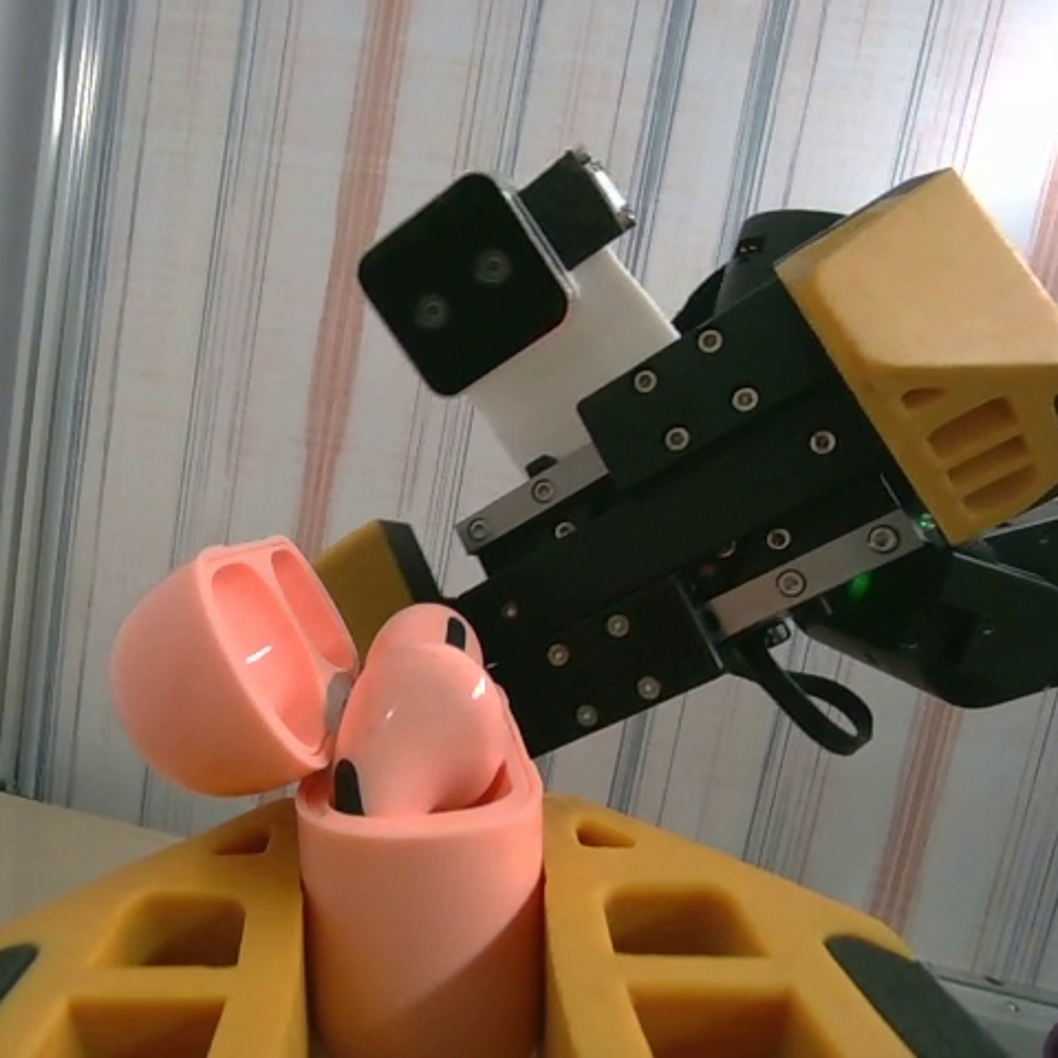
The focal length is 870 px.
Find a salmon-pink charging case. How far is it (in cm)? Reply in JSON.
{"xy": [234, 655], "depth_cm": 7.4}
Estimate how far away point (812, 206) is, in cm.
65.2
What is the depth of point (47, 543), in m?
0.785
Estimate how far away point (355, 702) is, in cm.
7.7
